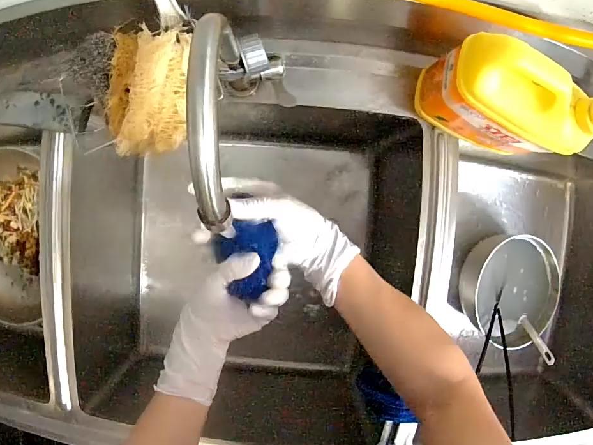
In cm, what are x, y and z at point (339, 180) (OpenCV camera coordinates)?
(8.4, -8.0, 75.3)

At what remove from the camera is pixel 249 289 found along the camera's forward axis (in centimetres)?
37.1

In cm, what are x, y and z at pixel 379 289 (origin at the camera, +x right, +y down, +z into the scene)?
(8.3, 6.3, 37.8)

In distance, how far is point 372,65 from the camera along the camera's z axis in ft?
1.482

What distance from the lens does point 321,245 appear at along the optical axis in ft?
1.340

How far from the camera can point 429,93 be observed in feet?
1.341

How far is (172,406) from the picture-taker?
34.4 centimetres

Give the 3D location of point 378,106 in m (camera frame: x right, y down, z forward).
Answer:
(0.105, -0.142, 0.462)

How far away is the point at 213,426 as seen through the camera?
0.509 metres

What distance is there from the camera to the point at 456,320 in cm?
76.5

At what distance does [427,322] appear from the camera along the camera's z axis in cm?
35.4

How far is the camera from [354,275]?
0.395 m
